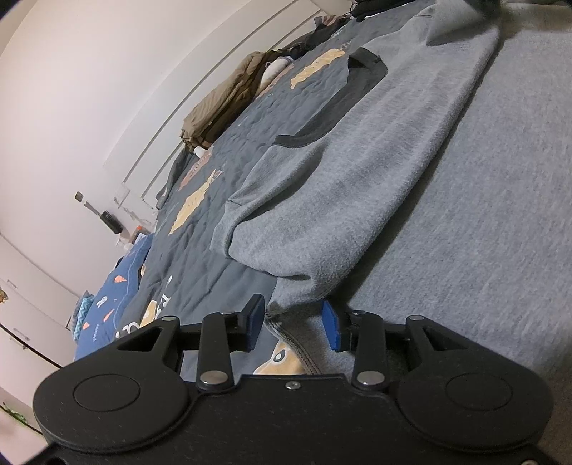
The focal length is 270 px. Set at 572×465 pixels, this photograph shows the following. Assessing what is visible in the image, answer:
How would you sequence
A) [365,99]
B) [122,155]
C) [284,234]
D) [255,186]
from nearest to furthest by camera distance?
[284,234], [365,99], [255,186], [122,155]

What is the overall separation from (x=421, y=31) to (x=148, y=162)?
1.649 m

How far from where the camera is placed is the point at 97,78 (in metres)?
1.170

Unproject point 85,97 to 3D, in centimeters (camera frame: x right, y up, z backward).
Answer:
(-138.3, 92.0, -119.4)

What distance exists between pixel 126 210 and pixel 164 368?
6.340 ft

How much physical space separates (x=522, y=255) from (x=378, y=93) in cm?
22.3

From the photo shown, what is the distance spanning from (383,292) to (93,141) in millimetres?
1958

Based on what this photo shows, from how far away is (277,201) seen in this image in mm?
228

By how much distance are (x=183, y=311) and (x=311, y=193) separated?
22.1 cm

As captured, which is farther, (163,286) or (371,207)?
(163,286)

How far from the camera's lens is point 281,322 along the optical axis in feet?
0.520

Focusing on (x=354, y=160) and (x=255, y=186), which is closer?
(x=354, y=160)

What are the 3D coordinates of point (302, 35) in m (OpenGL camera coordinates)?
(0.057, 1.283, -1.371)

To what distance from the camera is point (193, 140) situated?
1.224m

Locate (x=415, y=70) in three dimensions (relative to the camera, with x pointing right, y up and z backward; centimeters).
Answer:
(13.0, 17.5, -22.3)

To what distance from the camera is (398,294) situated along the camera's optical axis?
0.407 feet

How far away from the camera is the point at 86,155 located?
1.360 metres

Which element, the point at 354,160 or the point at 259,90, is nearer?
the point at 354,160

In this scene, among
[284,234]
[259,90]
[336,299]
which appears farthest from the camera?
[259,90]

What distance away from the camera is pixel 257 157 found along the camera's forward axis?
458 mm

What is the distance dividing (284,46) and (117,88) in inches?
43.94

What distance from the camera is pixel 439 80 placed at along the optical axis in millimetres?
181

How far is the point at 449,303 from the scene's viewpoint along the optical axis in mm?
101
